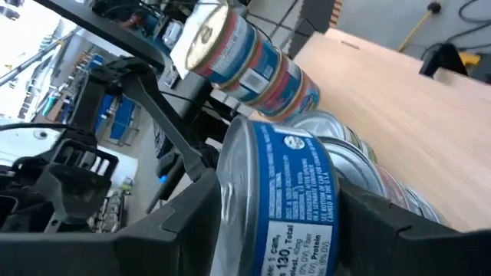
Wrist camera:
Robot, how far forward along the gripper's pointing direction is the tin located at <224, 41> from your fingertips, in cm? 17.8
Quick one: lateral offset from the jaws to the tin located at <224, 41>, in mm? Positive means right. -37
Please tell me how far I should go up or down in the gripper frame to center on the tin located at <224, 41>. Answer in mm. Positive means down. -60
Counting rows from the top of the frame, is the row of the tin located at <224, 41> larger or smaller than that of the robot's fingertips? smaller
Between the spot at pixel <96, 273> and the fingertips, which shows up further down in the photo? the spot at pixel <96, 273>
